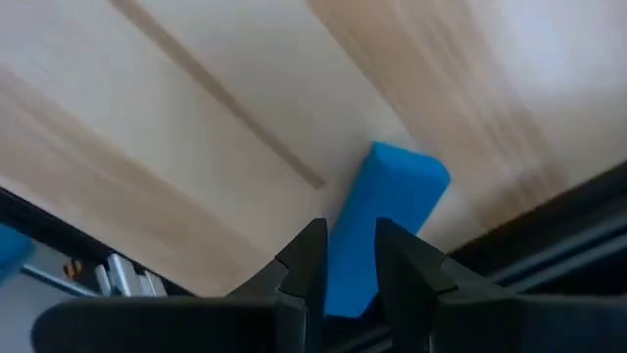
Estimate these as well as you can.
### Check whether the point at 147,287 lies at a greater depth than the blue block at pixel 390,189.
Yes

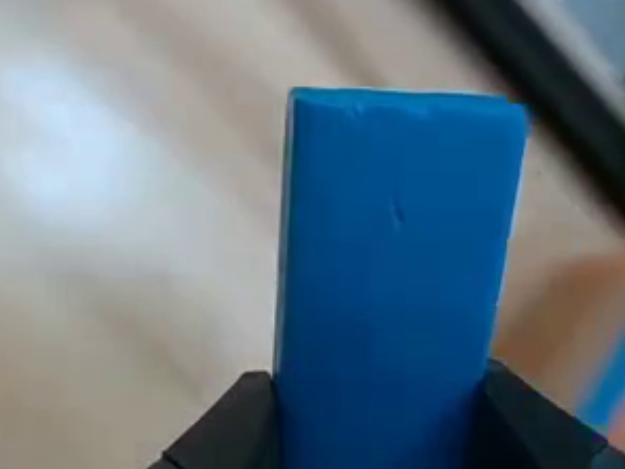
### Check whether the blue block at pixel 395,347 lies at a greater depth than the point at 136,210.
No

